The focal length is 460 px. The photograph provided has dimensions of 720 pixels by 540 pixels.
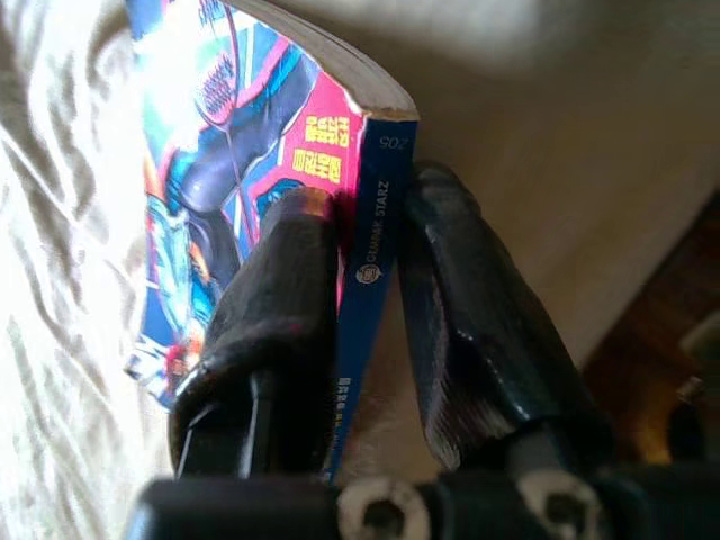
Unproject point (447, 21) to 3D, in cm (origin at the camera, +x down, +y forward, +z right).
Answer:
(-5.3, 9.7, 2.0)

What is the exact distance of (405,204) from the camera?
8.2 centimetres

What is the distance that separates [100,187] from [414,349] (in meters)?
0.227

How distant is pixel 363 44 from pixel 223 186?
7.5 cm

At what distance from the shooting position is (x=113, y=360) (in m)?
0.271

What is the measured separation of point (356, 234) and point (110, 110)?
0.636 ft

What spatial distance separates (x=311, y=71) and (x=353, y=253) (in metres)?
0.044

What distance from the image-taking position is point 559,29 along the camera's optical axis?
0.093m

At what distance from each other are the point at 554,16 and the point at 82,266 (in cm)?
27.5

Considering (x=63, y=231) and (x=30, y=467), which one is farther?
(x=30, y=467)

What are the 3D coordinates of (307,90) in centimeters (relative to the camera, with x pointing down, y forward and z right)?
(-3.9, 10.1, -1.1)

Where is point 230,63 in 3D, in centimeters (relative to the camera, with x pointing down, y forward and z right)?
(-6.0, 13.3, -3.7)

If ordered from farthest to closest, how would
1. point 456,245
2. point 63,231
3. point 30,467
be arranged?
point 30,467
point 63,231
point 456,245

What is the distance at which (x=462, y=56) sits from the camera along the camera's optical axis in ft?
0.317

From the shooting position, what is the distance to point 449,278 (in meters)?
0.063

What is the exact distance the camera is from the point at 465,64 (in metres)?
0.097

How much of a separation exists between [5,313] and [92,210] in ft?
0.620

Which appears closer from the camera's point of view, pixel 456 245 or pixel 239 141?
pixel 456 245

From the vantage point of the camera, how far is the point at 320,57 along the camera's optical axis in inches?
3.97

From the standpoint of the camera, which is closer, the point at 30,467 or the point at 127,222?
the point at 127,222

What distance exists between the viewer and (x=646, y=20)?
0.092m

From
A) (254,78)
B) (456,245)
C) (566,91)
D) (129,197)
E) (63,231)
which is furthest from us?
(63,231)

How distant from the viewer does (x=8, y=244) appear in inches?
12.55
